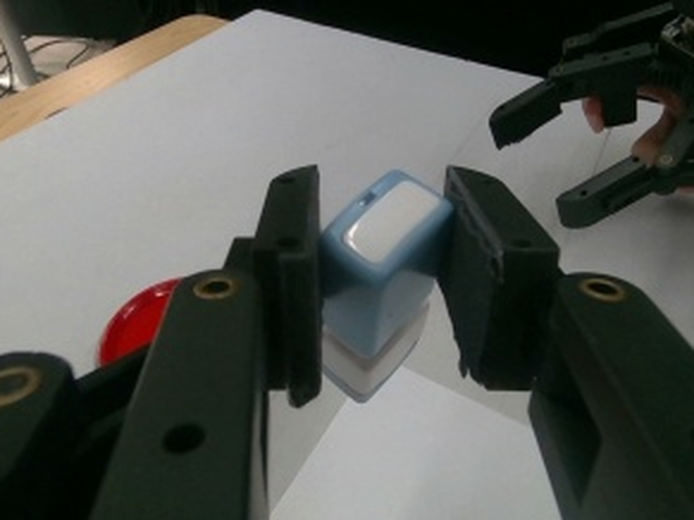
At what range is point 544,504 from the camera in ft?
0.669

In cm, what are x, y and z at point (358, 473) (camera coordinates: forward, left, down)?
(21.1, -0.5, 8.7)

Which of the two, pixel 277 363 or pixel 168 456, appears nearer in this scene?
pixel 168 456

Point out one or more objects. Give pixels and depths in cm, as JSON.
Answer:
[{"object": "red dish", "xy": [137, 323], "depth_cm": 24.7}, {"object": "small light-blue block", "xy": [380, 287], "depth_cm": 9.9}]

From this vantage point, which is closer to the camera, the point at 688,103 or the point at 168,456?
the point at 168,456

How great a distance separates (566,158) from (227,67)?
0.303 meters

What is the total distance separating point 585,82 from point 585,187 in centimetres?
7.2

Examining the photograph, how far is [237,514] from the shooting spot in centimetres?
4.5

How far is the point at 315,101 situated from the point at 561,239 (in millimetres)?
229

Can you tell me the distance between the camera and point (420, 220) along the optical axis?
10.3 centimetres

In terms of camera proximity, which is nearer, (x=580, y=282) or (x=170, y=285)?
(x=580, y=282)

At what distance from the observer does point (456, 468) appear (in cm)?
21.3

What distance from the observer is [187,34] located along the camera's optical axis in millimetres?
570

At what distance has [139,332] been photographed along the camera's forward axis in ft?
0.797

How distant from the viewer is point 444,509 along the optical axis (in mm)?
202

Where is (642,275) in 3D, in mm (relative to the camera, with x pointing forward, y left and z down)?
(297, -170, 9)

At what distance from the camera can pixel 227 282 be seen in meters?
0.078

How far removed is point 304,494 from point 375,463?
3.2 cm
